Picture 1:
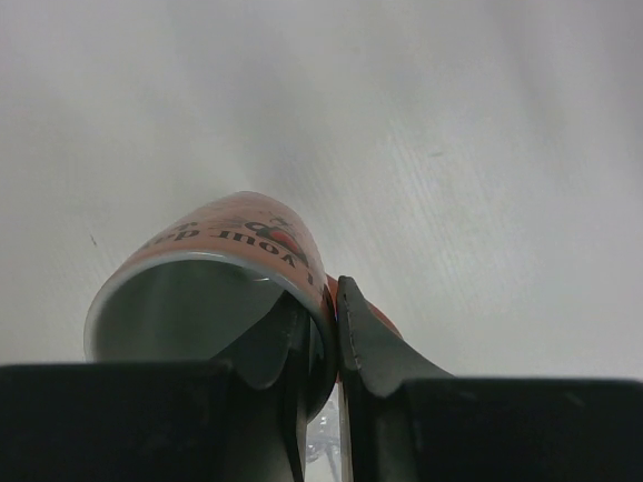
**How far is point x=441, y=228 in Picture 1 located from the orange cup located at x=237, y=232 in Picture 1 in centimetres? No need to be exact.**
18

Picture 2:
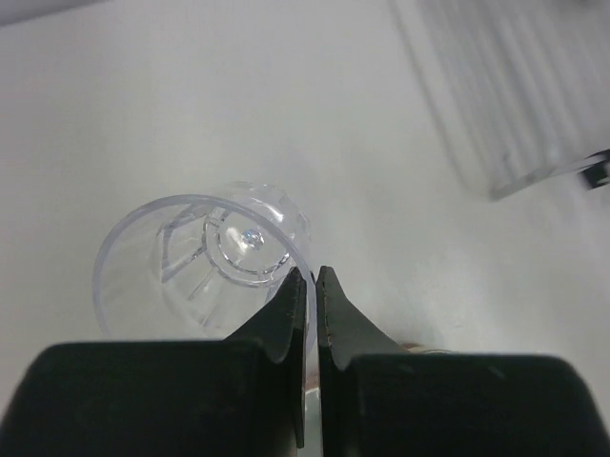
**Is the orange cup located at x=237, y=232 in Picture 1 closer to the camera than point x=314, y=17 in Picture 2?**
Yes

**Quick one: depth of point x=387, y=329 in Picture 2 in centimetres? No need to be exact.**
37

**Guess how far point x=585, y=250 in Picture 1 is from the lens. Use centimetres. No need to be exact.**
29

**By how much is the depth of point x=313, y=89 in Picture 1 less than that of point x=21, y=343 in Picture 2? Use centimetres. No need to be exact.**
11

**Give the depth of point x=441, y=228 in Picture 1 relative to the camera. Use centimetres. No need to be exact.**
27

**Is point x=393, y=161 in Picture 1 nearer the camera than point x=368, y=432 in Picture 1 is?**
No

